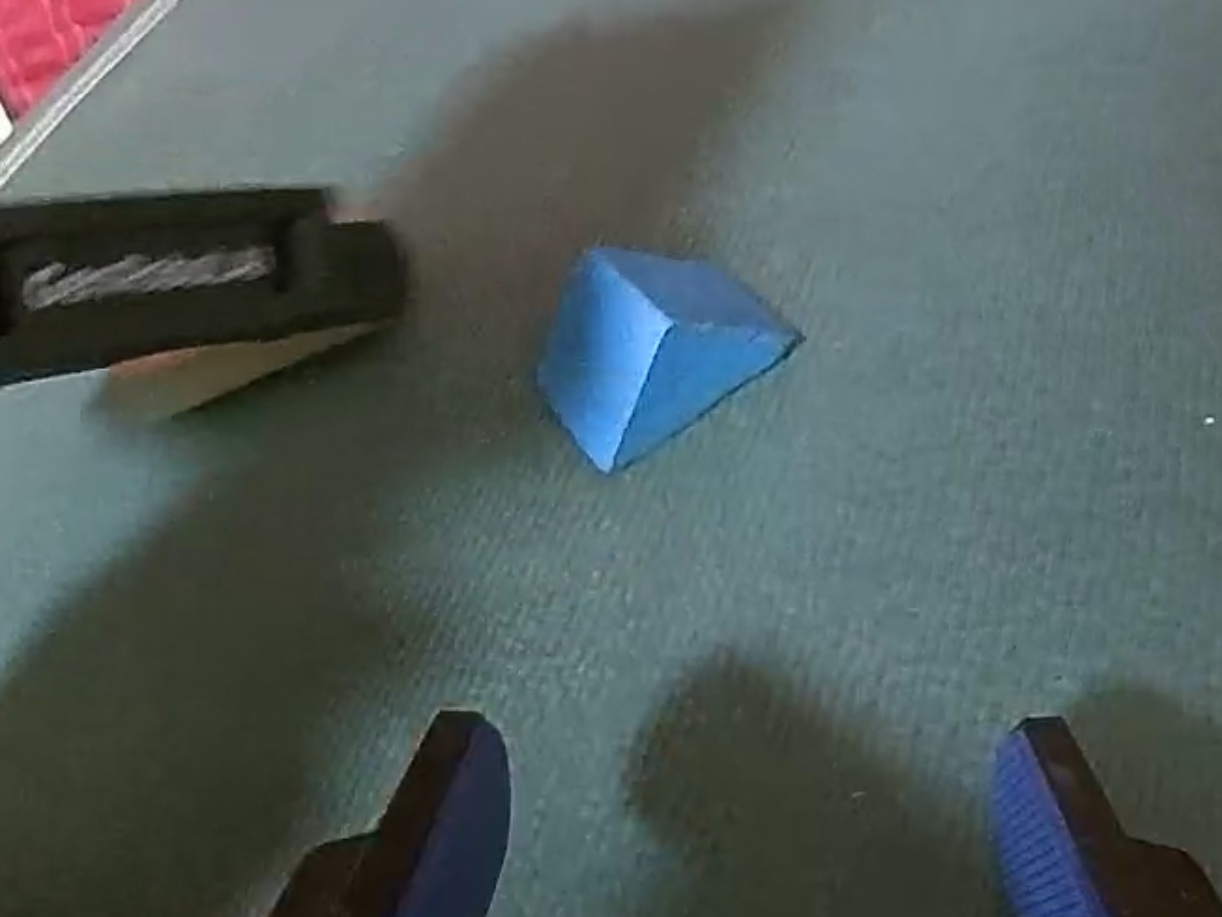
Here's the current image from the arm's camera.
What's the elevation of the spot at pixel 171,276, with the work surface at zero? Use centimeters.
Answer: 6.8
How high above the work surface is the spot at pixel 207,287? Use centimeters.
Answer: 6.3
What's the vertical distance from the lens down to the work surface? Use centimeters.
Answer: 12.6
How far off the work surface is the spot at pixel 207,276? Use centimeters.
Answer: 6.4
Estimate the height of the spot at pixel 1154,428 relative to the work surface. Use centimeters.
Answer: 0.0
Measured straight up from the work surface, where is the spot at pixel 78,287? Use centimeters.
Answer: 7.6
